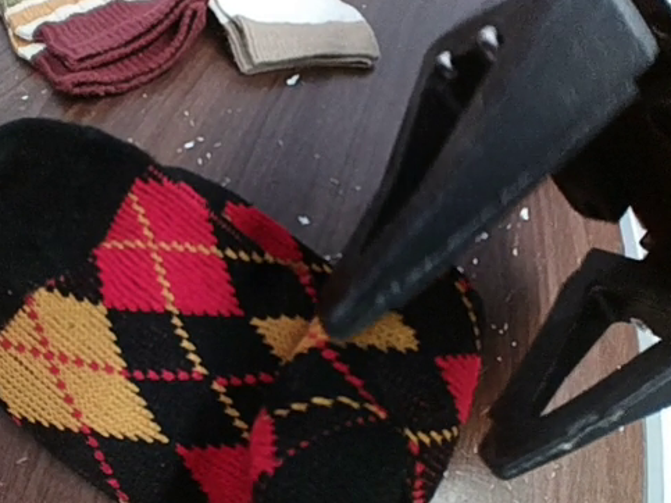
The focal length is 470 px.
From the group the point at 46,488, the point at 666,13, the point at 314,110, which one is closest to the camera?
the point at 666,13

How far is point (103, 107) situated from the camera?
0.155 meters

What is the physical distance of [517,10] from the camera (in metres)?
0.071

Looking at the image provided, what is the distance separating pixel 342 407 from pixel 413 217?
0.037 metres

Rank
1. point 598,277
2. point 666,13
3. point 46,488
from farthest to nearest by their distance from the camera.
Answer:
point 598,277, point 46,488, point 666,13

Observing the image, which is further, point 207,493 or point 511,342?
point 511,342

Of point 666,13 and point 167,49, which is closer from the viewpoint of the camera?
point 666,13

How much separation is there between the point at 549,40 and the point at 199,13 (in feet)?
0.500

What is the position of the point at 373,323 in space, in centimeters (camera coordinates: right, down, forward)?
(0.8, 1.4, 9.4)

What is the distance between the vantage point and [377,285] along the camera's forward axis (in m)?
0.082

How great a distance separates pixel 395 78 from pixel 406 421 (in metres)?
0.176

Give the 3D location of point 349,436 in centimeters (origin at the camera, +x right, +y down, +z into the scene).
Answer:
(0.2, 3.3, 7.8)

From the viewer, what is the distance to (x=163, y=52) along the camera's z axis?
0.166m

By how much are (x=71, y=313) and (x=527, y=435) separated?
11.1 cm

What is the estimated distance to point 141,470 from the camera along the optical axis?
92 mm

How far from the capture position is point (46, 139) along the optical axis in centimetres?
9.7

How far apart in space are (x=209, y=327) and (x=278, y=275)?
0.88 inches

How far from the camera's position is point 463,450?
4.96 inches

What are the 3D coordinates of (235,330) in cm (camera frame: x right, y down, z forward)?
(-2.4, 1.9, 11.1)

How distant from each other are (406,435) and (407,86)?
177 millimetres

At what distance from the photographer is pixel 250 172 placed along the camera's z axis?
0.159m

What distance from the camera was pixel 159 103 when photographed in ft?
0.538

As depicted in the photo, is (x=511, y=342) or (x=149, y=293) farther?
(x=511, y=342)
